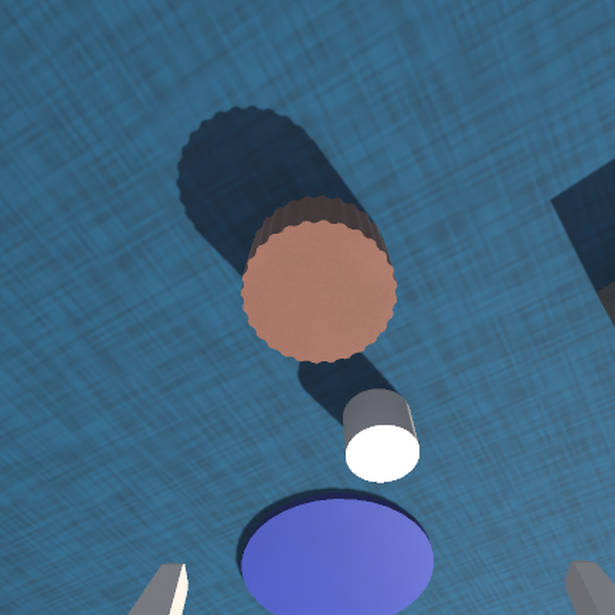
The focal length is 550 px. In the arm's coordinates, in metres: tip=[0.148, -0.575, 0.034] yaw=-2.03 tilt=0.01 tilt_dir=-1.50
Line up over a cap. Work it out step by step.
Cap: at (319, 281)
Going straight down, the gripper lands at: (348, 319)
Error right in the image ≈ -0.010 m
Error up in the image ≈ 0.014 m
Image right, in the arm's axes = (cos(yaw), sin(yaw)) = (cos(-2.03), sin(-2.03)) = (-0.443, -0.896)
Image up, in the arm's axes = (-sin(yaw), cos(yaw)) = (0.896, -0.443)
Move = error right · image right + error up · image up = -0.010 · (-0.443, -0.896) + 0.014 · (0.896, -0.443) = (0.017, 0.003) m
New position = tip + move = (0.148, -0.575) + (0.017, 0.003) = (0.165, -0.572) m
Distance to move = √(0.017² + 0.003²) = 0.017 m
Lined up before the move (within 0.02 m)? 0.017 < 0.02, so yes
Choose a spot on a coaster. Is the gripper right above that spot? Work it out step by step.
Coaster: at (337, 560)
Going straight down, the gripper lands at: (348, 319)
Error right in the image ≈ -0.002 m
Error up in the image ≈ -0.152 m
Image right, in the arm's axes = (cos(yaw), sin(yaw)) = (cos(-2.03), sin(-2.03)) = (-0.443, -0.896)
Image up, in the arm's axes = (-sin(yaw), cos(yaw)) = (0.896, -0.443)
Move = error right · image right + error up · image up = -0.002 · (-0.443, -0.896) + (-0.152) · (0.896, -0.443) = (-0.135, 0.069) m
New position = tip + move = (0.148, -0.575) + (-0.135, 0.069) = (0.013, -0.506) m
Distance to move = √((-0.135)² + 0.069²) = 0.152 m
Lined up (within 0.02 m)? 0.152 ≥ 0.02, so no
